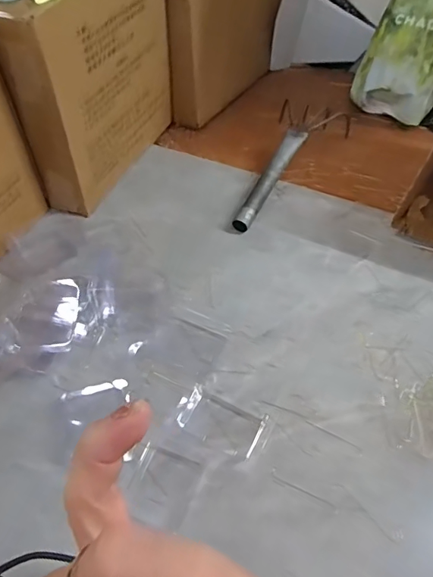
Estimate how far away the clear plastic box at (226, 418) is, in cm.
46.6
